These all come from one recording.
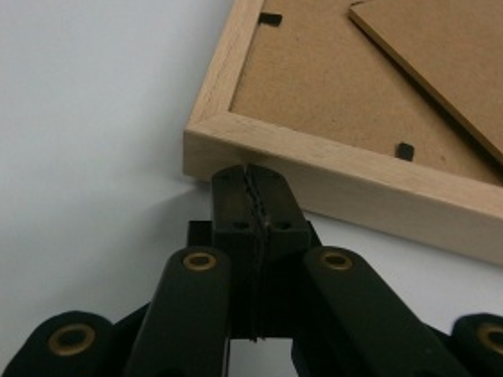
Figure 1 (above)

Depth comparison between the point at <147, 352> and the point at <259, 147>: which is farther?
The point at <259, 147> is further away.
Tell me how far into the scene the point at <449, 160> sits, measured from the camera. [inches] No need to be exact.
About 5 inches from the camera.
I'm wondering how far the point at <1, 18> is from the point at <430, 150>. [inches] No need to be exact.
I get 7 inches.
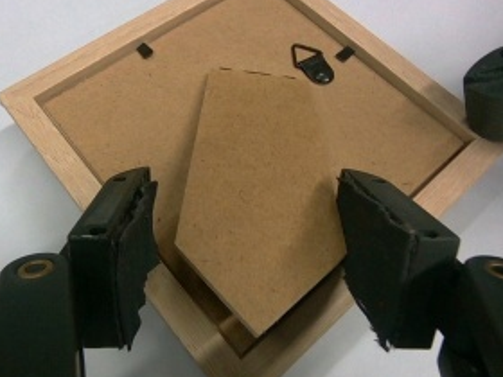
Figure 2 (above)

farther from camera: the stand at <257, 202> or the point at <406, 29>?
The farther one is the point at <406, 29>.
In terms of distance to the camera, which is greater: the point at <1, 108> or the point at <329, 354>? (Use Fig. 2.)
It's the point at <1, 108>.
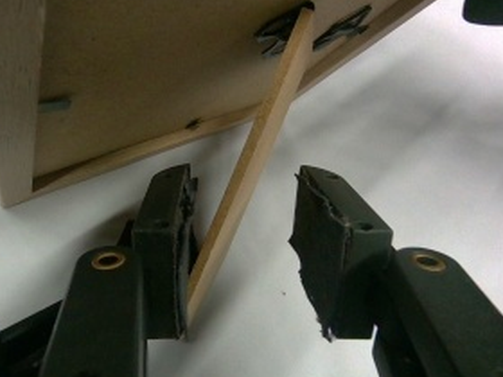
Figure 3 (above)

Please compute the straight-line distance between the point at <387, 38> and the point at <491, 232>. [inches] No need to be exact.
Approximately 5 inches.
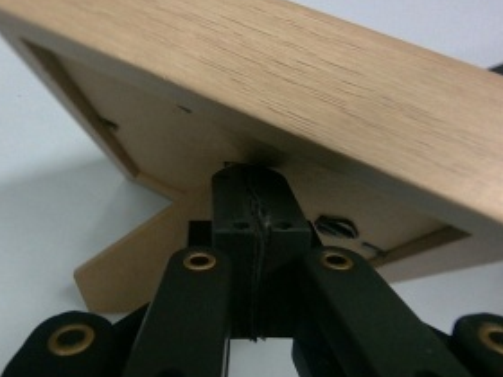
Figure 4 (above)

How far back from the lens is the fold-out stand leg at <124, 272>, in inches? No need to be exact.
Around 5 inches.
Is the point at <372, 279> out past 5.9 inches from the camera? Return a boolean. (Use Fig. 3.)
false
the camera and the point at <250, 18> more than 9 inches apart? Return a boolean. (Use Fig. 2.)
false
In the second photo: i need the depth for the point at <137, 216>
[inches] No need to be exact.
Close to 3 inches.
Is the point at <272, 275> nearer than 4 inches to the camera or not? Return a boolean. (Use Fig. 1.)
true
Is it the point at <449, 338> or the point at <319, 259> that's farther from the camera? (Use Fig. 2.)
Farther: the point at <319, 259>
